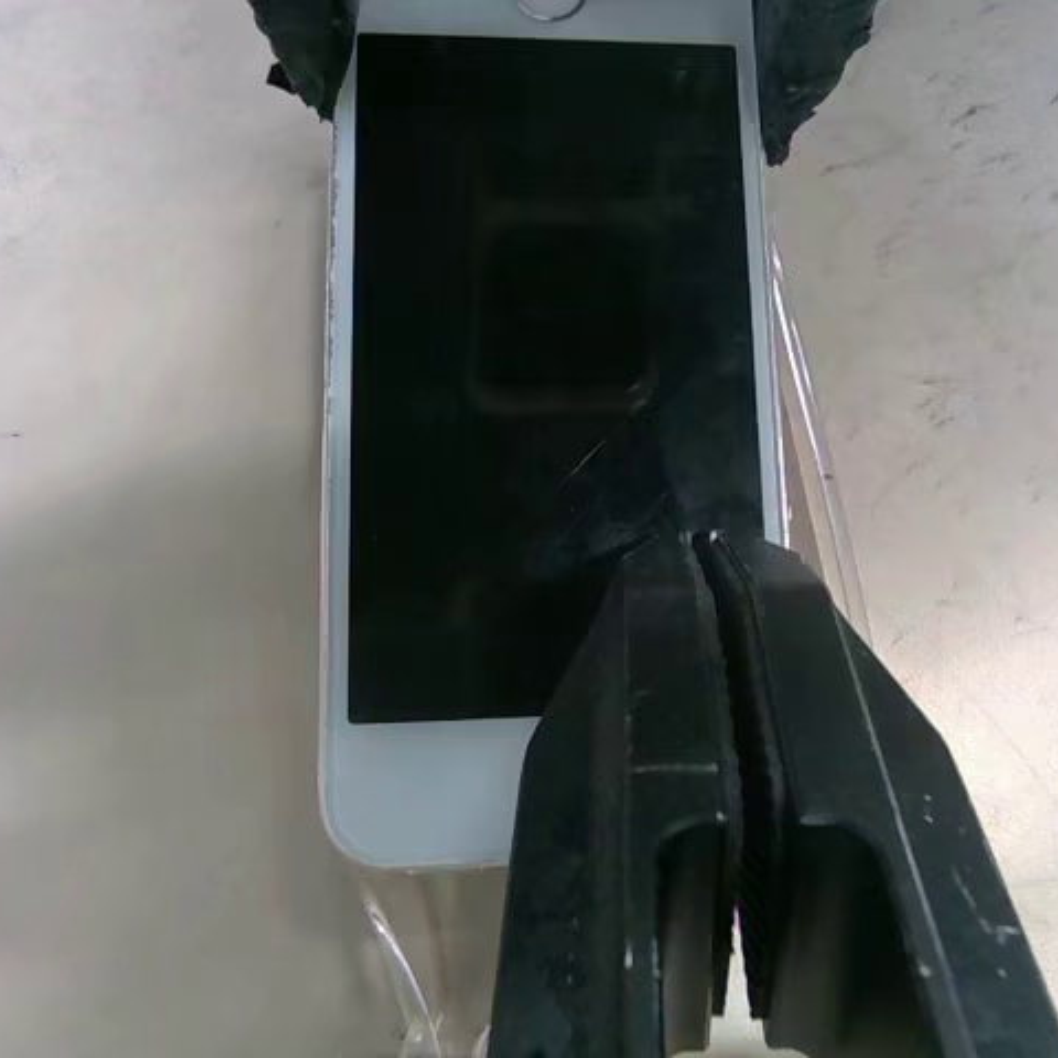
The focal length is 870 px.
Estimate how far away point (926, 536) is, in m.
0.113
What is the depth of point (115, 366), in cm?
10.8
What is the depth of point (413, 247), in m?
0.102
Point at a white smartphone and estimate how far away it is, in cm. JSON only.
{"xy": [552, 373], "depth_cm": 10.3}
